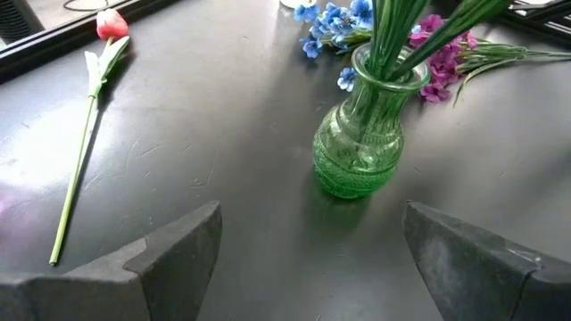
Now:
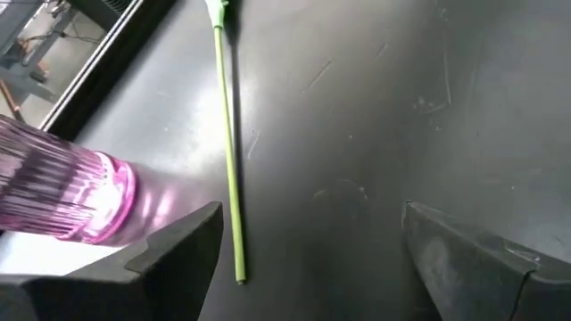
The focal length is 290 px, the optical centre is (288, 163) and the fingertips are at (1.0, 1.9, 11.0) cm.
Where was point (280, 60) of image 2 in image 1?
[130, 133]
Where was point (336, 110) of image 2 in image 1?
[152, 173]
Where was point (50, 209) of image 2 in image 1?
out of view
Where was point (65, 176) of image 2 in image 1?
out of view
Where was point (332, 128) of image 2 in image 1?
[146, 183]
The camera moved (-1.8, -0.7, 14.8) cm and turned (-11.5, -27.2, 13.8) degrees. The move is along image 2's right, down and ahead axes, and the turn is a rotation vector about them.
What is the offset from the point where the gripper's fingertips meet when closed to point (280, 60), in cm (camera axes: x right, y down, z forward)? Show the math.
Same point in image 1: (130, 133)
Lens distortion: small
Without the rotation = (130, 133) rotated by (11.5, 27.2, -13.8) degrees = (269, 99)
Parallax in y = 99 - 60 = 39 px
Pixels from centre = 99 - 163 = -64 px
Depth = (focal length · move down - pixels from centre · move ahead) / parallax = (290 · (-0.7) - (-64) · 14.8) / 39 = (-203 - (-947.2)) / 39 = 744.2 / 39 = 19.1 cm
Right of the camera = (x - centre x) · depth / focal length = (280 - 288) · 19.1 / 290 = -0.5 cm
Down from the camera = (y - centre y) · depth / focal length = (60 - 163) · 19.1 / 290 = -6.8 cm
From the fingertips = (right, down, depth) - fingertips = (-0.5, -6.8, 19.1) - (1.0, 1.9, 11.0) = (-1.5, -8.7, 8.1) cm
Between the fingers? no
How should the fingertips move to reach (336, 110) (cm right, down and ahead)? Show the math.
Same point in image 1: (152, 173)
Lens distortion: small
Without the rotation = (152, 173) rotated by (11.5, 27.2, -13.8) degrees = (296, 129)
Parallax in x = 296 - 336 = -40 px
Pixels from centre = 296 - 288 = 8 px
Depth = (focal length · move right - pixels from centre · move ahead) / parallax = (290 · (-1.8) - 8 · 14.8) / (-40) = (-522 - 118.4) / (-40) = -640.4 / (-40) = 16.0 cm
Right of the camera = (x - centre x) · depth / focal length = (336 - 288) · 16.0 / 290 = 2.6 cm
Down from the camera = (y - centre y) · depth / focal length = (110 - 163) · 16.0 / 290 = -2.9 cm
From the fingertips = (right, down, depth) - fingertips = (2.6, -2.9, 16.0) - (1.0, 1.9, 11.0) = (1.6, -4.8, 5.0) cm
Between the fingers? no
